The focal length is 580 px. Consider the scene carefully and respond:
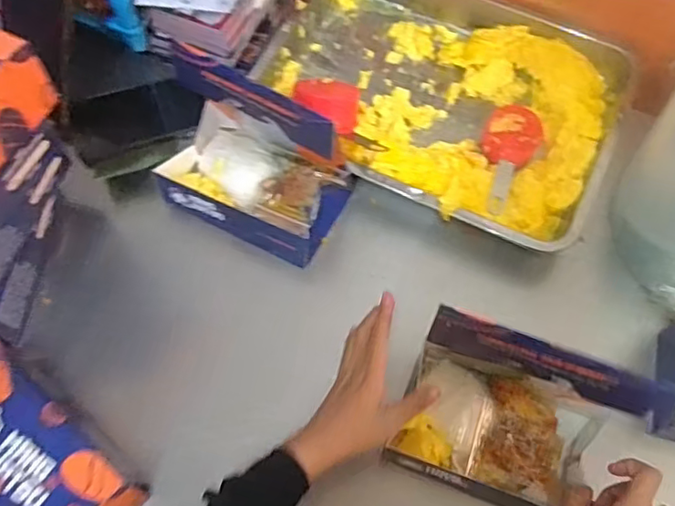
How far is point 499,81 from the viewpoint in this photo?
709 mm

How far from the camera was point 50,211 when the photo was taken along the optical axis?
62.2cm

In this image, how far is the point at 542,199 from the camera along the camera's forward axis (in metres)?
0.61

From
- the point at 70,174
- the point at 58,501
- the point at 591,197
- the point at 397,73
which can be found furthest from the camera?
the point at 397,73

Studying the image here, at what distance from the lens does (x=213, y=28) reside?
67.4 centimetres

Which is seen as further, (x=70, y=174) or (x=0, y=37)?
(x=70, y=174)

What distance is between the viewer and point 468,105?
70.6cm

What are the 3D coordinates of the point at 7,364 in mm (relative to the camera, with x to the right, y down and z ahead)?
(-282, 98, 508)

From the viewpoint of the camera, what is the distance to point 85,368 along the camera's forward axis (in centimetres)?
70.7

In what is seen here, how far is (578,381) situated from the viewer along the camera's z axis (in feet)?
1.37

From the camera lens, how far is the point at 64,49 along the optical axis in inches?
24.89

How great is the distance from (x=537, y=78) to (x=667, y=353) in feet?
1.14

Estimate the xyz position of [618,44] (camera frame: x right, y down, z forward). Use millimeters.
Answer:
(323, -235, 678)

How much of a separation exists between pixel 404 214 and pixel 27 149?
37.6 cm

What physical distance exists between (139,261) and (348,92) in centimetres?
31.5

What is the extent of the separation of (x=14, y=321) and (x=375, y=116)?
43.4 cm

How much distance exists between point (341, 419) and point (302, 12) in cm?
48.8

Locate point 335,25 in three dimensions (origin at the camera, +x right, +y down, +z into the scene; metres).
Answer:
(0.000, -0.279, 0.757)

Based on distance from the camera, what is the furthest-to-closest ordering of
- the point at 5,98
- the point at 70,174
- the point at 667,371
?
the point at 70,174, the point at 667,371, the point at 5,98

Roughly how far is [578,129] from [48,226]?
57.3cm

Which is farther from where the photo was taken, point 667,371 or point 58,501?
point 667,371

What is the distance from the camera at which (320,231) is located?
62.9 cm

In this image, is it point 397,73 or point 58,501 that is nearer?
point 58,501
